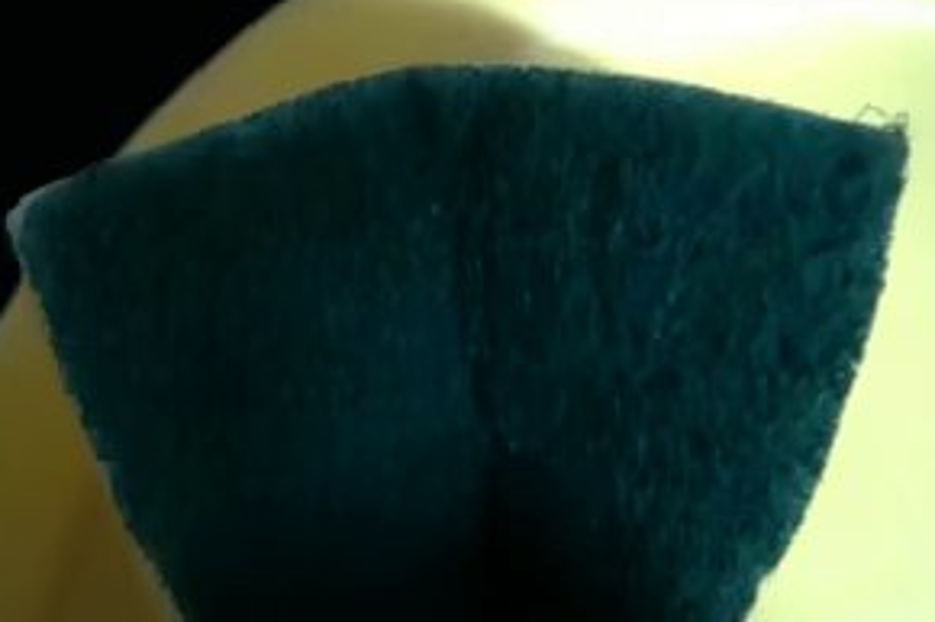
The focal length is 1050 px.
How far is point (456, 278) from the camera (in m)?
0.071
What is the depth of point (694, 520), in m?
0.068
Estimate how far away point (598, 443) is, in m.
0.069
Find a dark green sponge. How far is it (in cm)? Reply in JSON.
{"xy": [462, 311], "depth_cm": 7.1}
